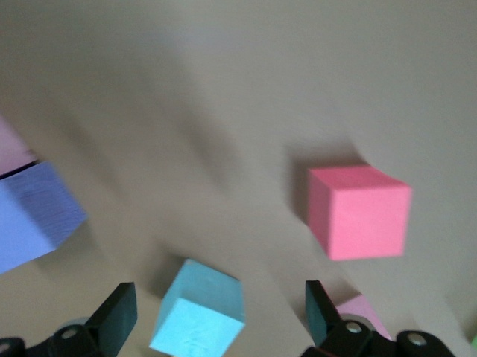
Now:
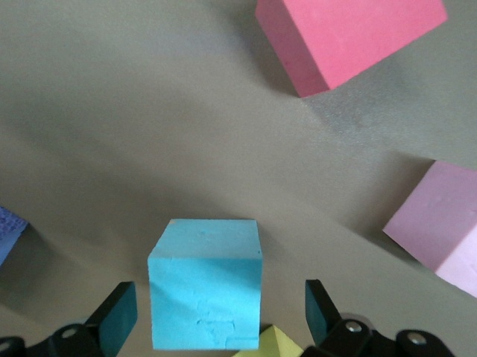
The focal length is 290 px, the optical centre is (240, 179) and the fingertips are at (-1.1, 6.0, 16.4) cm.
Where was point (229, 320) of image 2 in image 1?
[204, 348]
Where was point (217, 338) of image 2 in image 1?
[191, 355]
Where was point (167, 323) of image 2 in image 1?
[167, 334]
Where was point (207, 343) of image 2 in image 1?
[184, 355]
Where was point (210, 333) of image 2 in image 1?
[188, 351]
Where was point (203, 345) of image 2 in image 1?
[181, 355]
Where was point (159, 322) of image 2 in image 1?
[163, 333]
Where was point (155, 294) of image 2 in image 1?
[166, 314]
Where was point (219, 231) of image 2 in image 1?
[217, 284]
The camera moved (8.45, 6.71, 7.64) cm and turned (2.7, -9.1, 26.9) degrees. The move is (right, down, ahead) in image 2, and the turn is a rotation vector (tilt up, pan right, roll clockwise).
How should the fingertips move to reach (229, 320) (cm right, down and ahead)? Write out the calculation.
In image 1: (204, 348)
Lens distortion: small
Corrected for the turn = (204, 348) rotated by (-2.7, 9.1, -26.9) degrees = (335, 356)
Shift in x = 335 - 229 = 106 px
Pixels from centre = 335 - 240 = 95 px
Depth = (focal length * move right - pixels from centre * move ahead) / shift = (290 * 8.45 - 95 * 7.64) / 106 = (2450.5 - 725.8) / 106 = 1724.7 / 106 = 16.3 cm
Right of the camera = (x - centre x) * depth / focal length = (229 - 240) * 16.3 / 290 = -0.6 cm
Down from the camera = (y - centre y) * depth / focal length = (320 - 179) * 16.3 / 290 = 7.9 cm
From the fingertips = (right, down, depth) - fingertips = (-0.6, 7.9, 16.3) - (-1.1, 6.0, 16.4) = (0.5, 1.9, -0.1) cm
Between the fingers? no
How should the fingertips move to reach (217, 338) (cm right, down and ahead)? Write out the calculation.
In image 1: (191, 355)
Lens distortion: small
Corrected for the turn = (191, 355) rotated by (-2.7, 9.1, -26.9) degrees = (326, 368)
Shift in x = 326 - 217 = 109 px
Pixels from centre = 326 - 240 = 86 px
Depth = (focal length * move right - pixels from centre * move ahead) / shift = (290 * 8.45 - 86 * 7.64) / 109 = (2450.5 - 657.04) / 109 = 1793.46 / 109 = 16.5 cm
Right of the camera = (x - centre x) * depth / focal length = (217 - 240) * 16.5 / 290 = -1.3 cm
Down from the camera = (y - centre y) * depth / focal length = (338 - 179) * 16.5 / 290 = 9.0 cm
From the fingertips = (right, down, depth) - fingertips = (-1.3, 9.0, 16.5) - (-1.1, 6.0, 16.4) = (-0.2, 3.0, 0.1) cm
Between the fingers? no
